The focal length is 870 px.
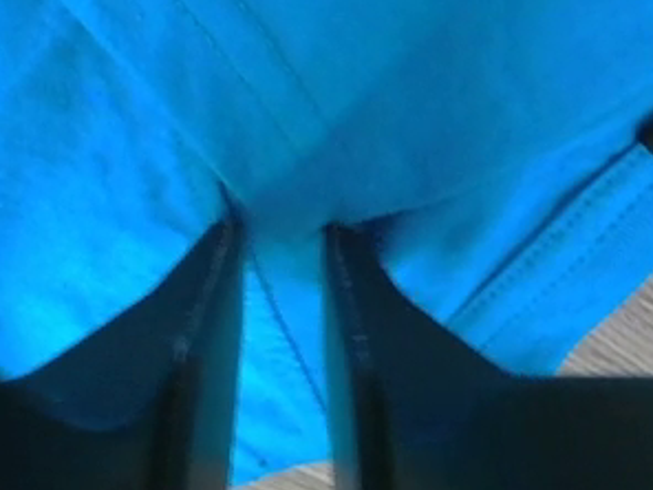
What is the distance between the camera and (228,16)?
0.391 ft

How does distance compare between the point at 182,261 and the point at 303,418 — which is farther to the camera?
the point at 303,418

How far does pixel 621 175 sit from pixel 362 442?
0.091 metres

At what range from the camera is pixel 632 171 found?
5.46 inches

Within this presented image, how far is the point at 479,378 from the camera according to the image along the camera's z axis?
0.083 meters

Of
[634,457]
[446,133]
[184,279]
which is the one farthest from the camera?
[446,133]

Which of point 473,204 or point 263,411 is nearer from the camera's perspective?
point 473,204

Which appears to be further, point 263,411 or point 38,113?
point 263,411

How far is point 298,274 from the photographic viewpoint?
155 mm

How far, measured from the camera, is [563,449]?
0.114 ft

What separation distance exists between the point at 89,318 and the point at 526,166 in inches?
3.34

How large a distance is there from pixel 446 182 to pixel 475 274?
0.023 metres

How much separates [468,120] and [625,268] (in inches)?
1.73

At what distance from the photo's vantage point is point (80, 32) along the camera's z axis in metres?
0.122

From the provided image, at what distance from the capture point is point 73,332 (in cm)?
16.6

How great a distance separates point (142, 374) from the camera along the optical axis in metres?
0.081

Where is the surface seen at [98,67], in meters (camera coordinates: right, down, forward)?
(-0.034, -0.027, 0.127)

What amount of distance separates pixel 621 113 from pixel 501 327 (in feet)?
0.165

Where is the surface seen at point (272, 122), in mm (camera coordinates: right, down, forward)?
(-8, -19, 132)

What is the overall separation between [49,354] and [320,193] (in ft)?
0.219

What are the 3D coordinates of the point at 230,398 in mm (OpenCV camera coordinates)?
(-13, 20, 117)

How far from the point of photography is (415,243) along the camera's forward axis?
0.148 meters

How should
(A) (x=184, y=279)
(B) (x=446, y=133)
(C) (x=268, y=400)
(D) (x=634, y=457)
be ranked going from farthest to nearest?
(C) (x=268, y=400) > (B) (x=446, y=133) > (A) (x=184, y=279) > (D) (x=634, y=457)
